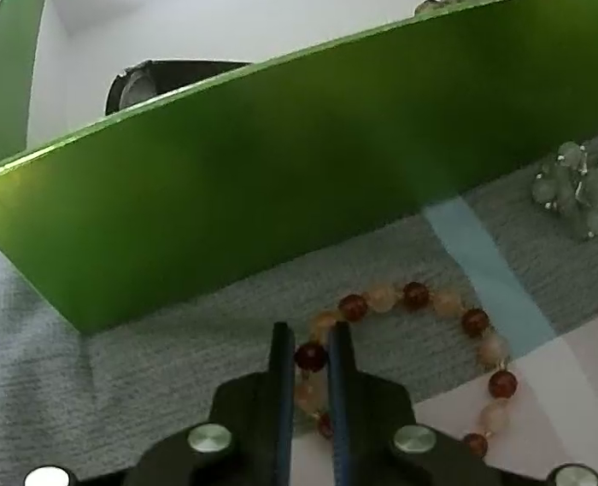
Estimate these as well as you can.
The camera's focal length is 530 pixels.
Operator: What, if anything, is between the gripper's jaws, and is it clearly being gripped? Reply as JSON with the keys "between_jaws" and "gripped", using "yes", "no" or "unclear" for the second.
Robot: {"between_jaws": "part of a ring of red and pale pink beads", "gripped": "unclear"}
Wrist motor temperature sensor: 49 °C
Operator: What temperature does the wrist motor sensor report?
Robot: 49 °C
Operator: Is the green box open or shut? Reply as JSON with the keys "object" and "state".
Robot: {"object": "green box", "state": "open"}
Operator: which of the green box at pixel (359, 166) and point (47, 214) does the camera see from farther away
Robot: The green box at pixel (359, 166)
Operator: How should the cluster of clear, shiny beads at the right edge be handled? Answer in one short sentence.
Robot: Pick it up gently and avoid pulling on it, so it doesn't break or come apart.
